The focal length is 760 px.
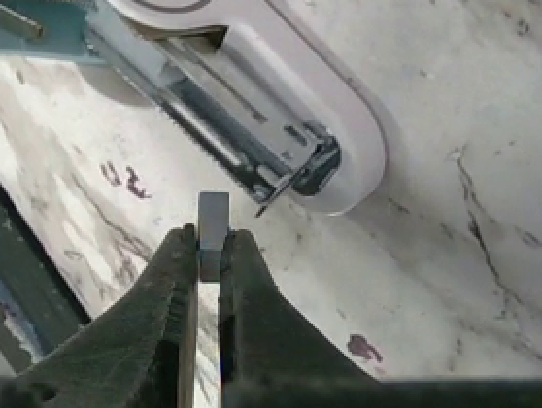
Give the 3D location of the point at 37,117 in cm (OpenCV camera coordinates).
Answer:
(-7.3, -2.7, 23.6)

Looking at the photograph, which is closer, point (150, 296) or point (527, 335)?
point (150, 296)

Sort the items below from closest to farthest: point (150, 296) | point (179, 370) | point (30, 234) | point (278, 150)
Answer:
point (179, 370) → point (150, 296) → point (278, 150) → point (30, 234)

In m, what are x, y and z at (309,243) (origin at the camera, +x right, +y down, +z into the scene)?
(0.008, 0.009, 0.171)

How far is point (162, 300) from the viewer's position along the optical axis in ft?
0.344

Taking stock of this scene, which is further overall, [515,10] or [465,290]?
[465,290]

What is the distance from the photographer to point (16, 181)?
0.911 feet

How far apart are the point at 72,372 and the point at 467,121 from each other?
75mm

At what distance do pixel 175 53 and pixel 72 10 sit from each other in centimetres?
2.4

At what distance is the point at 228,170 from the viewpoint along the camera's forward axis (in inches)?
5.38

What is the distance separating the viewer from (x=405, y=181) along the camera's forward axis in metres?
0.141

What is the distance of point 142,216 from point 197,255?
9.4 centimetres

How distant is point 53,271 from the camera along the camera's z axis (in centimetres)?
30.5

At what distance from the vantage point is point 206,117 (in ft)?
0.447

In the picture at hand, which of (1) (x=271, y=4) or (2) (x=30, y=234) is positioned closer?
(1) (x=271, y=4)

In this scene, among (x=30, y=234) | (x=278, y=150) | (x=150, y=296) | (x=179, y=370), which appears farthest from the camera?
(x=30, y=234)

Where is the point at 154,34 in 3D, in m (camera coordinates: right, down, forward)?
(-0.021, -0.030, 0.132)

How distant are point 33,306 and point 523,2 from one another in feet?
0.927

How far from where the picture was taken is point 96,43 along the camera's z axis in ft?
0.471

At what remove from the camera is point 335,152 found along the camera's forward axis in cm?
13.6

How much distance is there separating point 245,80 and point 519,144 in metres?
0.048

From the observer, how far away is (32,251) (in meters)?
0.308
